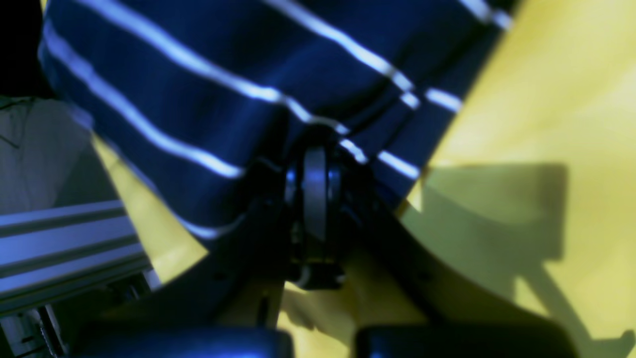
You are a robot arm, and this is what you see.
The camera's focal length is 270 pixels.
measured distance pixel (212,169) to the striped fabric @ (208,99) (mm) ... 30
depth to pixel (291,302) (mm) ... 136
